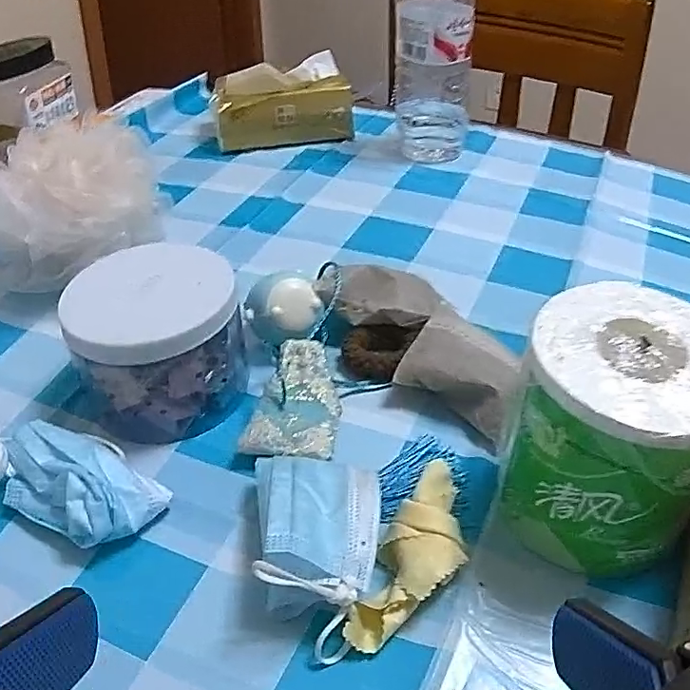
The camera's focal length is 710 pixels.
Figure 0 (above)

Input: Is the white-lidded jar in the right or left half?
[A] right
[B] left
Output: B
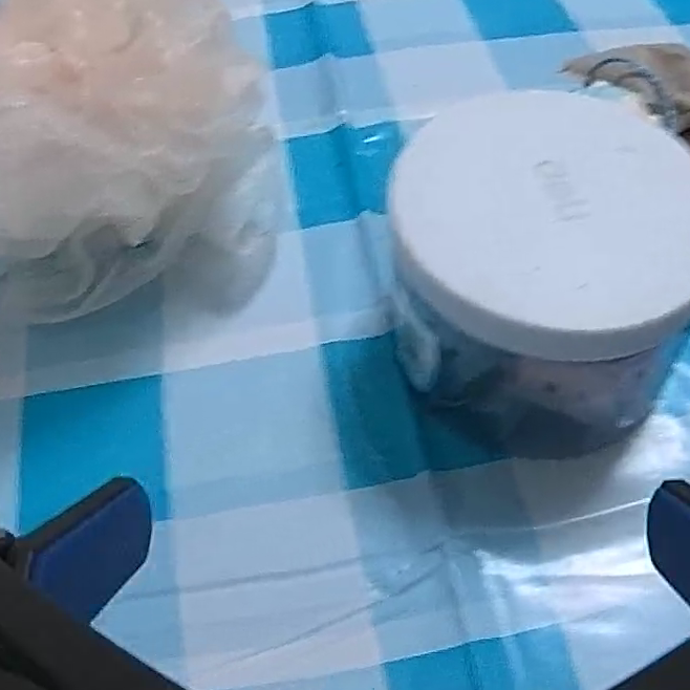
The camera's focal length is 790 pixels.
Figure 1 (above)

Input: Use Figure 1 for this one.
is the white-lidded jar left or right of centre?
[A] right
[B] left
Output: A
